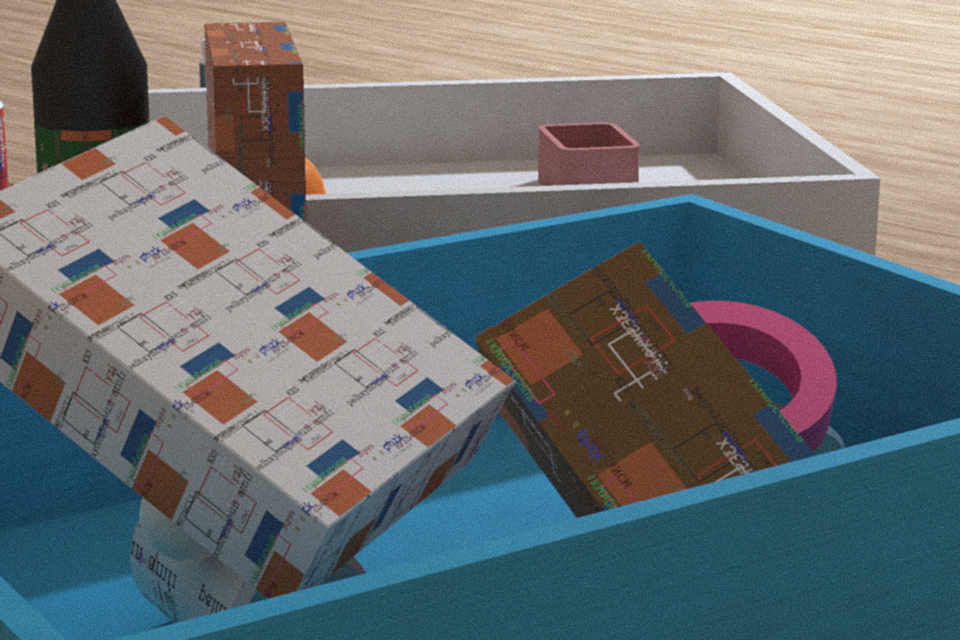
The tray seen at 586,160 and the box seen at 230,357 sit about 2.9 ft from each other.
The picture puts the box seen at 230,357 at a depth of 3.1 ft.
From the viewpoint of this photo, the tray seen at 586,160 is 5.9 ft away.
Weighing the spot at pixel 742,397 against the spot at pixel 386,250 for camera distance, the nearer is the spot at pixel 742,397.
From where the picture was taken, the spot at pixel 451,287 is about 4.2 ft away.
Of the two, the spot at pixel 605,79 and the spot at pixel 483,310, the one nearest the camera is the spot at pixel 483,310.
